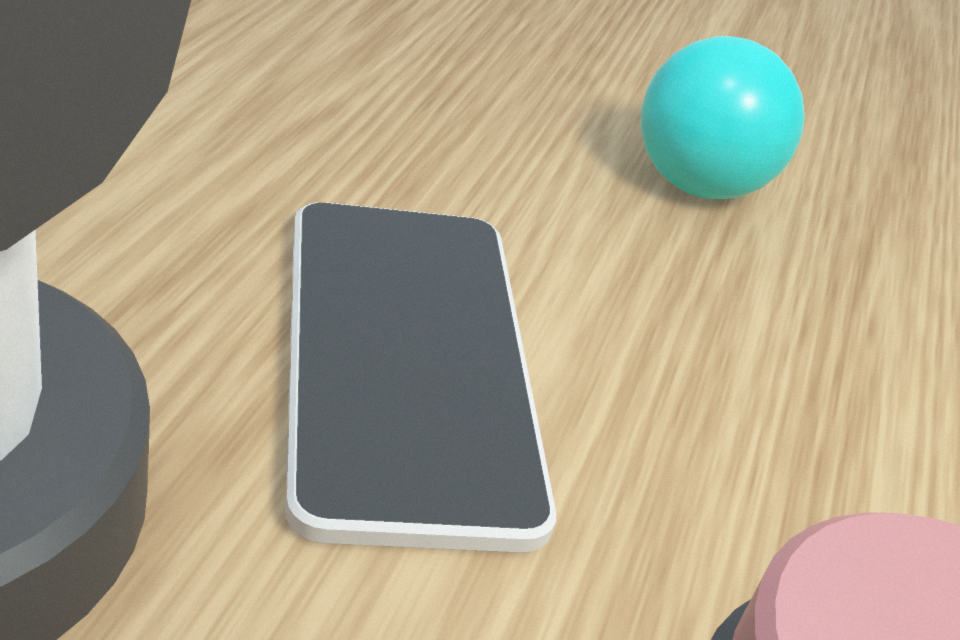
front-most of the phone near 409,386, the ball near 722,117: phone
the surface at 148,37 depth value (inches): 8
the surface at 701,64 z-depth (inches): 17
